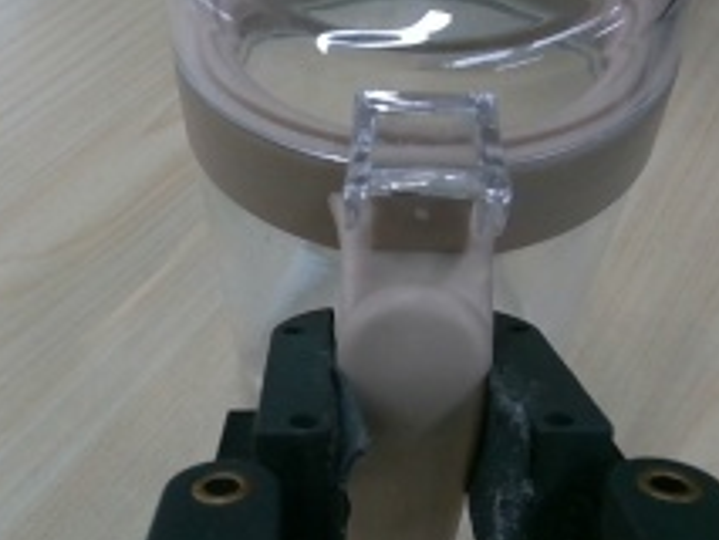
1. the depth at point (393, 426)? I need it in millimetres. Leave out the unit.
85
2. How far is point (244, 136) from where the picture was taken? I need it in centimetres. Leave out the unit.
8.6
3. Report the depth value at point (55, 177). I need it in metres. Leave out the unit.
0.235
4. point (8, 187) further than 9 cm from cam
Yes
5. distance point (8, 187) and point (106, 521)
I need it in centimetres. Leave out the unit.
12.4
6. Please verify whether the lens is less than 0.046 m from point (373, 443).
No
